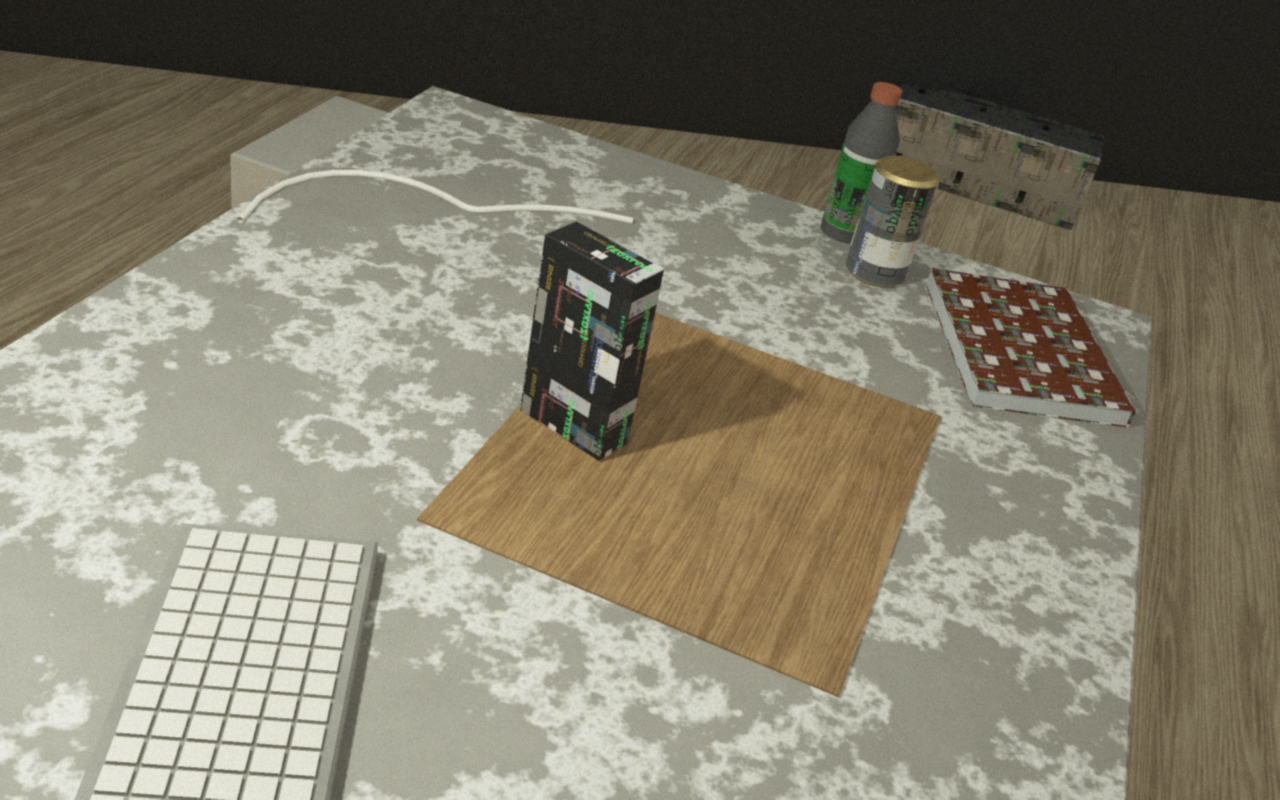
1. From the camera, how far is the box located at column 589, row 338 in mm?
about 933 mm
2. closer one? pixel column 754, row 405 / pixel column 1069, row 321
pixel column 754, row 405
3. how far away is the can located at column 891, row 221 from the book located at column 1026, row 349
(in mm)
about 184 mm
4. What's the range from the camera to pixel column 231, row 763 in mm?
about 685 mm
